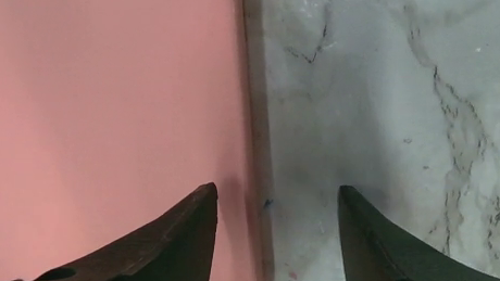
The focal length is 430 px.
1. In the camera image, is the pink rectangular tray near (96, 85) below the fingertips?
no
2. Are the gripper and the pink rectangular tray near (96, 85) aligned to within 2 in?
no
